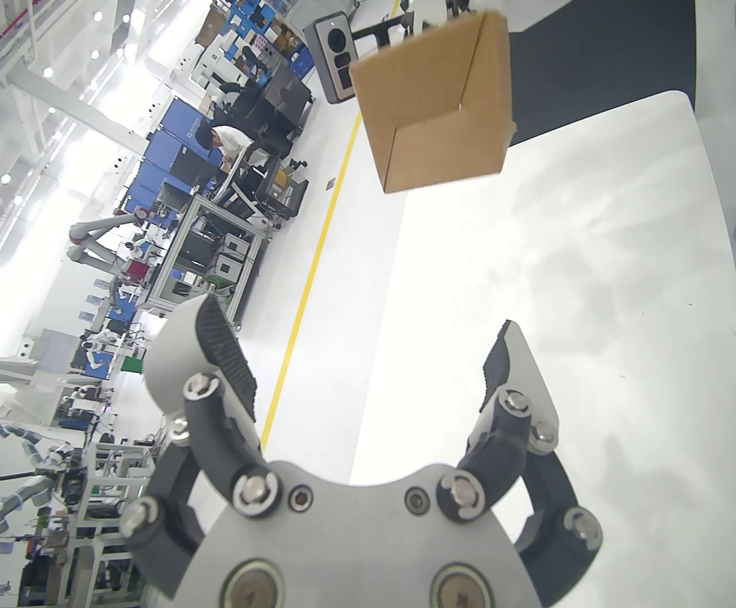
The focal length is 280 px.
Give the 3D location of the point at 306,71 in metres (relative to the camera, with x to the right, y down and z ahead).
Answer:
(-1.021, -4.611, 5.161)

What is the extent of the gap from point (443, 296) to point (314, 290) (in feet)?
5.601

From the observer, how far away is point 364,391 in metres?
1.535

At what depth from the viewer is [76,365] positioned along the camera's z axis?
20.420 ft

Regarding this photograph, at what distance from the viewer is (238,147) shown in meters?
2.638

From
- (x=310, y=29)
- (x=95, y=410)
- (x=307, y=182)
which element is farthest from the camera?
(x=95, y=410)

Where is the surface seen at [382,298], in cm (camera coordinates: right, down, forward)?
(14.6, -5.3, 168.3)

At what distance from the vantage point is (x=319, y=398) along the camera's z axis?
176.2 centimetres

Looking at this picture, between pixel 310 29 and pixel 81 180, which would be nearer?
pixel 310 29

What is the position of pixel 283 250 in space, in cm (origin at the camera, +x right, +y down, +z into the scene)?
(-80.0, -60.3, 290.8)

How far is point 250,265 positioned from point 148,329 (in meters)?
5.138

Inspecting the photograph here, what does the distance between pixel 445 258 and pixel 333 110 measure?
364.2 centimetres

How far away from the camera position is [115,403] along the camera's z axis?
6970mm

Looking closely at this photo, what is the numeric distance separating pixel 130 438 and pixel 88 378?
11.245ft

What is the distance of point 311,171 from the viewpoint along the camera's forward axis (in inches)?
123.47

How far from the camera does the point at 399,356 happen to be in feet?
2.069

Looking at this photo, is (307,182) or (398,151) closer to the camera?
(398,151)

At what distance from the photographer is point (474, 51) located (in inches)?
5.37

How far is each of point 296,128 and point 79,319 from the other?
6.714m

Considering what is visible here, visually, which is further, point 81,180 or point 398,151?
point 81,180

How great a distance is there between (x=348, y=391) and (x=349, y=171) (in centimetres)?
195.5

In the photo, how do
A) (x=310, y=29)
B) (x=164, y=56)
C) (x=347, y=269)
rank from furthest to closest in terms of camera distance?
(x=164, y=56)
(x=347, y=269)
(x=310, y=29)

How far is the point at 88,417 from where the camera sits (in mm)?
6728
